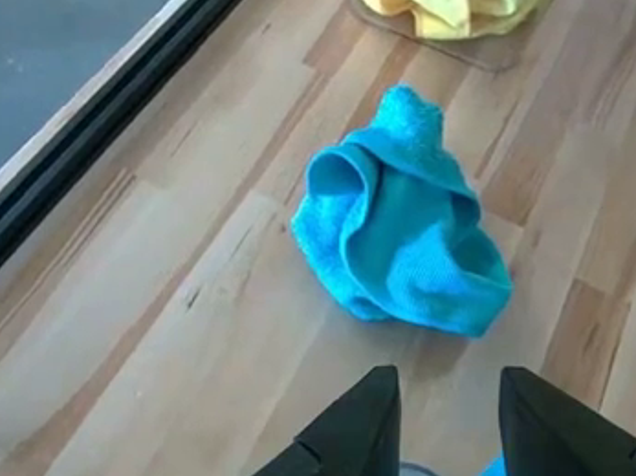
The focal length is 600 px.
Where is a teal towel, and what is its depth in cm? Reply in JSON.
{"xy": [394, 244], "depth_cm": 33.9}
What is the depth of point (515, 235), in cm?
41.9
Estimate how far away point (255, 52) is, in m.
0.45
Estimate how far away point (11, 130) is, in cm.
136.1
